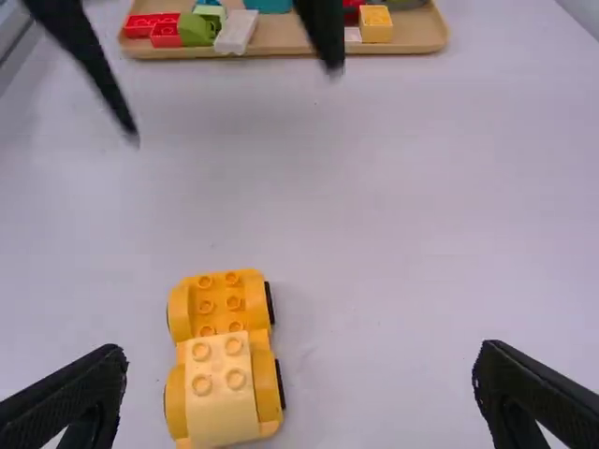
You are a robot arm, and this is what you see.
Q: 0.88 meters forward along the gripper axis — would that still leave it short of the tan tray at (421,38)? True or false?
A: False.
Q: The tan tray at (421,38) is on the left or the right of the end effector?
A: right
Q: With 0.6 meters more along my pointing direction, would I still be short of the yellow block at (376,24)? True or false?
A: False.
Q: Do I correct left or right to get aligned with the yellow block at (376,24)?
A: right
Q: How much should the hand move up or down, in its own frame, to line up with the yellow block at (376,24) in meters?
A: up by 0.100
